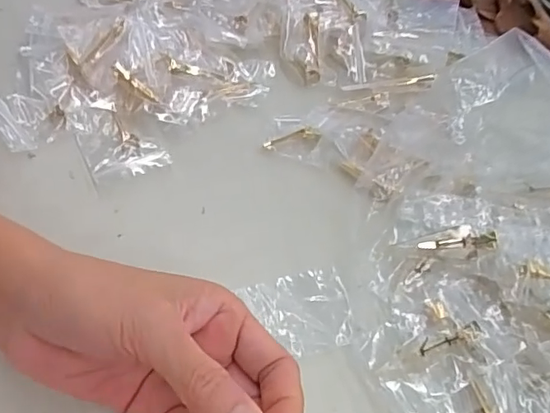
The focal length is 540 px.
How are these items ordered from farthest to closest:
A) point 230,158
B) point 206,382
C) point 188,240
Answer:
point 230,158 > point 188,240 > point 206,382

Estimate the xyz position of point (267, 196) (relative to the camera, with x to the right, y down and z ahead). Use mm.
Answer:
(-5, -6, 349)

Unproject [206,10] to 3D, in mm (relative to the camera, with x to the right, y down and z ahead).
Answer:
(-52, -147, 408)

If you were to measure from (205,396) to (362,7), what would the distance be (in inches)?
13.77

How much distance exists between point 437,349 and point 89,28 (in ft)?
1.031

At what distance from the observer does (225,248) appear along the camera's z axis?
0.321 m

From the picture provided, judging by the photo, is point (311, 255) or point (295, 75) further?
point (295, 75)

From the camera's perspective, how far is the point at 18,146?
1.108 feet

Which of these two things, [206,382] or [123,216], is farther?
[123,216]

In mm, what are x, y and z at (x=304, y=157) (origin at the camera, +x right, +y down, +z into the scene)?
(20, -33, 370)

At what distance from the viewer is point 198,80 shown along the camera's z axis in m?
0.380

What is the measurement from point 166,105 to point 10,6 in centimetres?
16.8

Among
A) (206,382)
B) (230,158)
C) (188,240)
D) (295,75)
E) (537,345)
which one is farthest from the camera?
(295,75)

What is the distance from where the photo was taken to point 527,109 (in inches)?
14.11

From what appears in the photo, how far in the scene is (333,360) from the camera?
28.9 centimetres

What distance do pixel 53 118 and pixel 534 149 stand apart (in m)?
0.320

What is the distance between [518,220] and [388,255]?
0.080 metres

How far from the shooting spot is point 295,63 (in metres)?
0.415

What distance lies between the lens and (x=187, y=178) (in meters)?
0.346

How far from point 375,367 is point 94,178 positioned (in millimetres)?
203

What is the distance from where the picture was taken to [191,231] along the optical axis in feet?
1.069

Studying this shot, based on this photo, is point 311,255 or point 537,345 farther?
point 311,255

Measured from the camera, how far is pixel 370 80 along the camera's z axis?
0.407 meters
